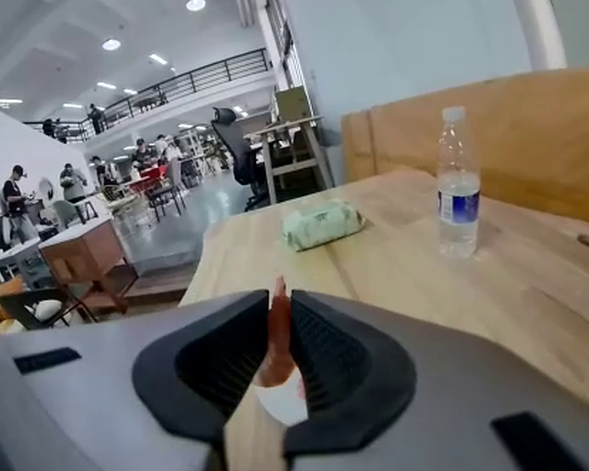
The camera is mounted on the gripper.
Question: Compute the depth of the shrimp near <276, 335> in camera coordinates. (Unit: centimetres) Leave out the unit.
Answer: 11.0

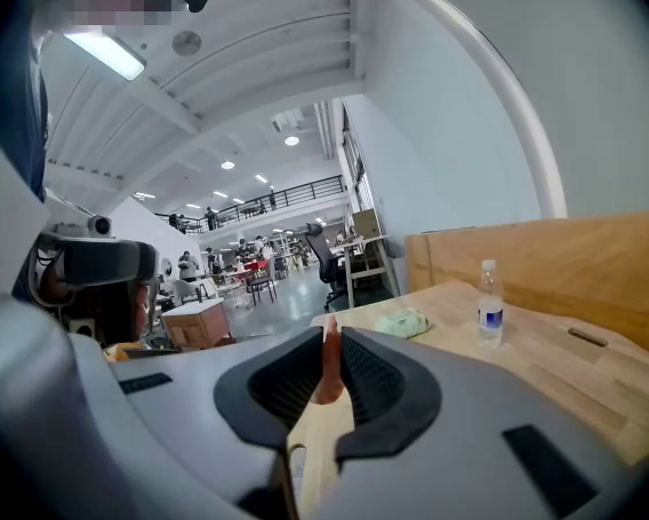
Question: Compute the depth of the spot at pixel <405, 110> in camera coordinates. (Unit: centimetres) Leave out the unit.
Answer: 90.7

